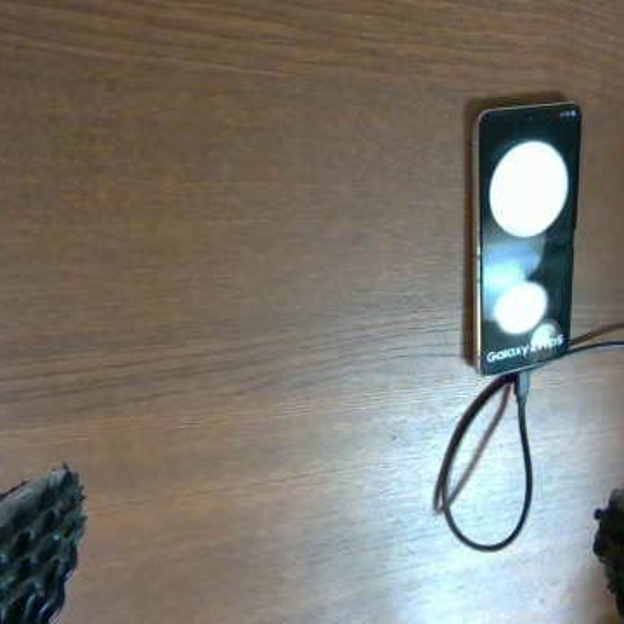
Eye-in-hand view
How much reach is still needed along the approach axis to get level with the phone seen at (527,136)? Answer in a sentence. To be level with the phone, the gripper must still advance 26.3 cm.
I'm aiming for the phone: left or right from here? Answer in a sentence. To center on the phone, the arm must translate right.
